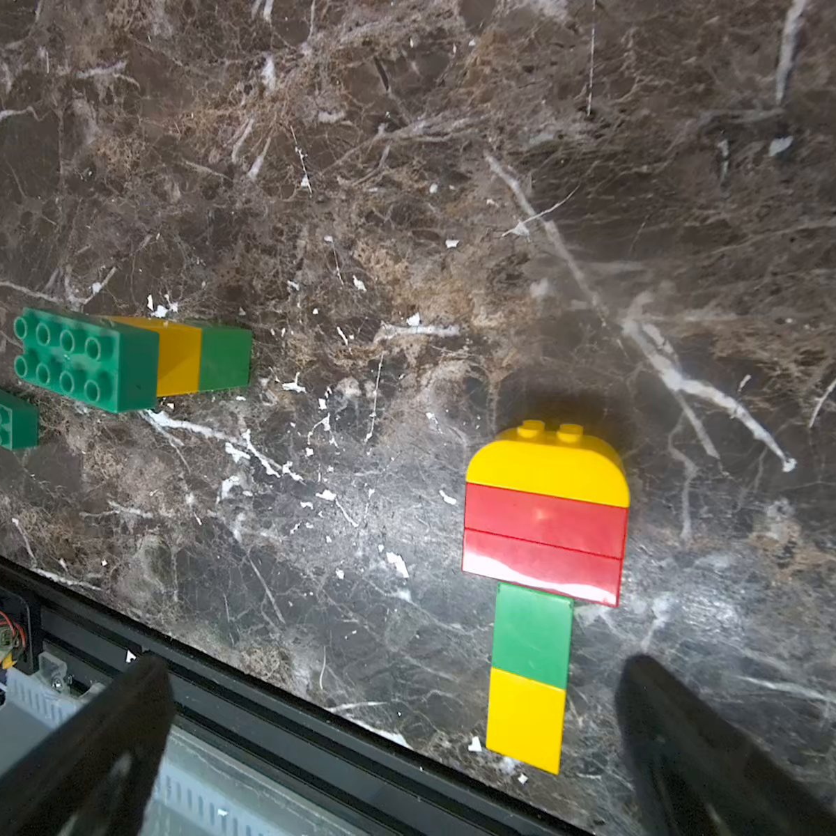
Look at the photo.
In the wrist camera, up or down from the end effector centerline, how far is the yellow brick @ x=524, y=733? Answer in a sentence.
Seen from the wrist camera, the yellow brick @ x=524, y=733 sits off the gripper axis vertically, at 4.7 inches down.
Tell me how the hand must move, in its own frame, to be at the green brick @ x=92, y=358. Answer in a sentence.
In the end effector's own frame, reaching the green brick @ x=92, y=358 takes a move of 4.9 inches to the left, 0.9 inches up and 4.6 inches forward.
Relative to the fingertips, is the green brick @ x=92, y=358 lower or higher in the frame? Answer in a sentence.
In the frame, the green brick @ x=92, y=358 appears higher than the fingertips.
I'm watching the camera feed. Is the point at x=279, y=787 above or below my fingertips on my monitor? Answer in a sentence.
The point at x=279, y=787 appears below the fingertips in the image.
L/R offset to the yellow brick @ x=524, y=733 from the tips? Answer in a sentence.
The arm's lateral step to align the jaws with the yellow brick @ x=524, y=733 is 2.2 inches to the right.
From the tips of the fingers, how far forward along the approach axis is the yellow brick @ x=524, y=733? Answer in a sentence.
Along the tool axis, the yellow brick @ x=524, y=733 sits beyond the tool tip by 2.5 inches.
